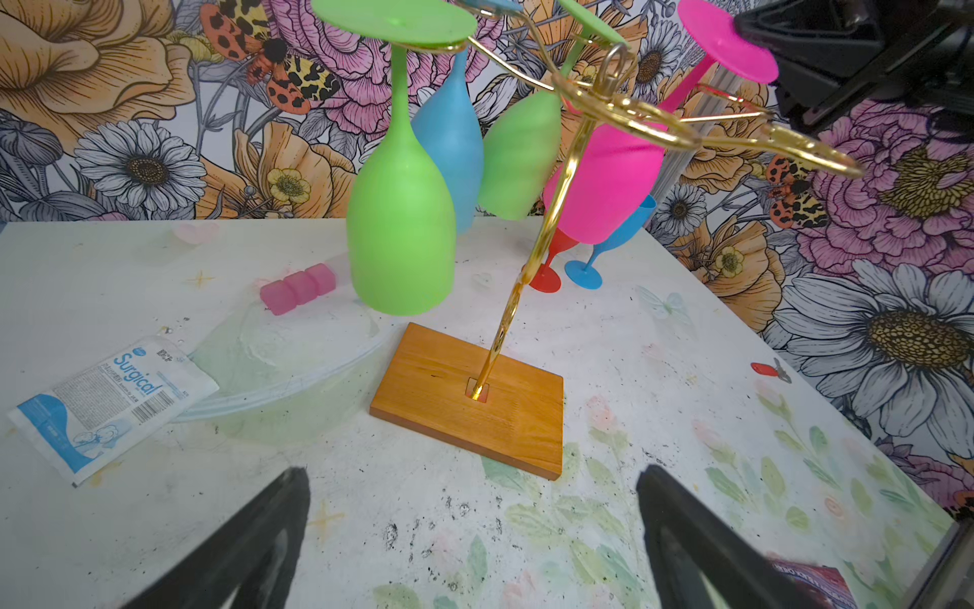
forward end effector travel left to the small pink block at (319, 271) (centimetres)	36.8
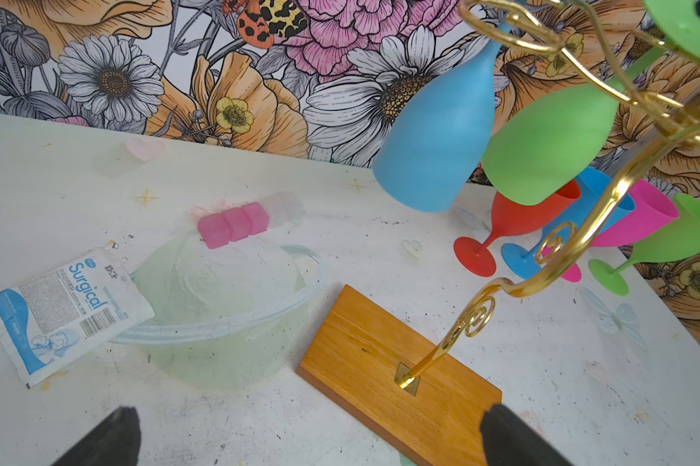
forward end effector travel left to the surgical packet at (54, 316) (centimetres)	19.8
